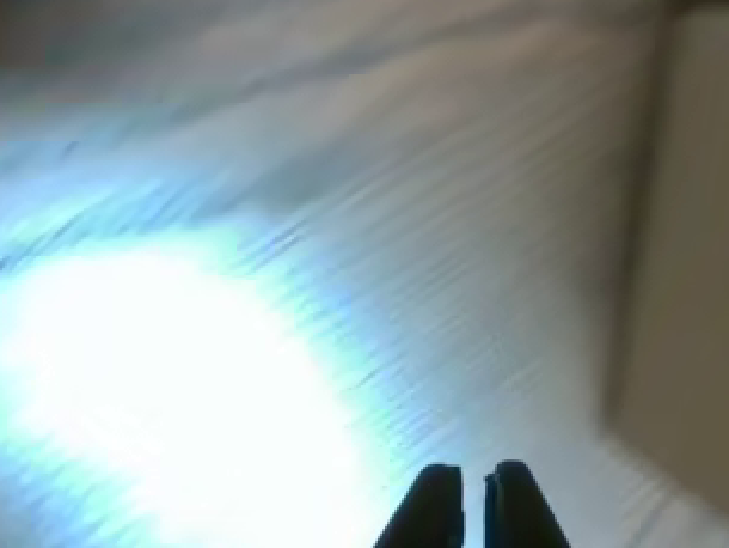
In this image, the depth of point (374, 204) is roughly 0.16 m.
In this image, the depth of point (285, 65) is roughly 0.14 m.
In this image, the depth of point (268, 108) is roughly 0.14 m.
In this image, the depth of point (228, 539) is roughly 0.17 m.
